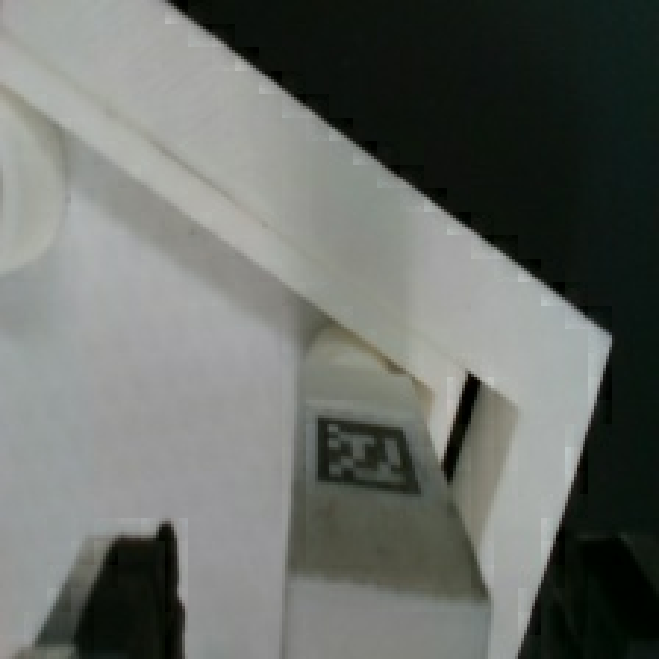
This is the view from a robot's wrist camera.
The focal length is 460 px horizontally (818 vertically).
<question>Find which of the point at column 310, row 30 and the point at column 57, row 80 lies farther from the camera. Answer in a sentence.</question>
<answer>Between the point at column 310, row 30 and the point at column 57, row 80, the object deeper in the scene is the point at column 310, row 30.</answer>
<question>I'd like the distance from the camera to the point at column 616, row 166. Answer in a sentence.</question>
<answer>Relative to the camera, the point at column 616, row 166 sits at a depth of 6.0 inches.</answer>
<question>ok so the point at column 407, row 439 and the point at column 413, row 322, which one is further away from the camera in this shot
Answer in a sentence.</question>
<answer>When the point at column 407, row 439 and the point at column 413, row 322 are compared by camera distance, the farther is the point at column 413, row 322.</answer>
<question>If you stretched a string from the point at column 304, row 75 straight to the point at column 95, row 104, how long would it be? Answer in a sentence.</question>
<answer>The real-world distance between the point at column 304, row 75 and the point at column 95, row 104 is approximately 2.4 inches.</answer>
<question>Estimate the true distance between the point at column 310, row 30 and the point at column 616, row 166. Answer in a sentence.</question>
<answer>The point at column 310, row 30 and the point at column 616, row 166 are 4.0 inches apart.</answer>
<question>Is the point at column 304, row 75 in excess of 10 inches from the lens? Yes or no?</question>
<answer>No.</answer>
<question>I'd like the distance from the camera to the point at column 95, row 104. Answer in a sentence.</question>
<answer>The depth of the point at column 95, row 104 is 4.8 inches.</answer>
